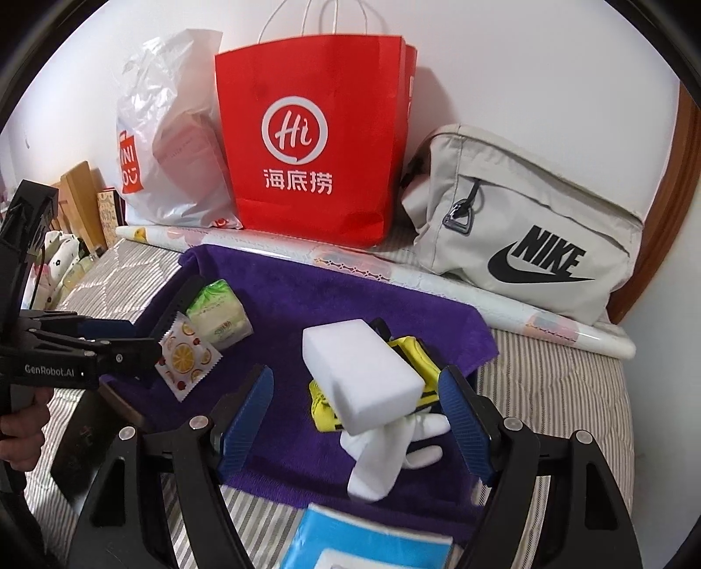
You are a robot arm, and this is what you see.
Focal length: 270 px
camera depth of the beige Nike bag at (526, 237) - 0.243 meters.
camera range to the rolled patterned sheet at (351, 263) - 0.288 meters.
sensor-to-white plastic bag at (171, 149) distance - 0.261 meters.
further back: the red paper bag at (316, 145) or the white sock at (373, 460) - The red paper bag.
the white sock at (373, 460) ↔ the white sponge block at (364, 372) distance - 0.062 meters.
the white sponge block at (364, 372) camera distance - 0.156 meters.
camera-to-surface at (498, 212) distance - 0.249 meters.
